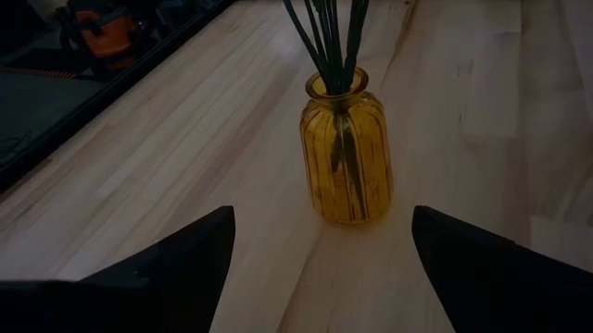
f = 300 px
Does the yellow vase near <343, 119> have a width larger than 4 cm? Yep
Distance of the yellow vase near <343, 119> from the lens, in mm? 185 mm
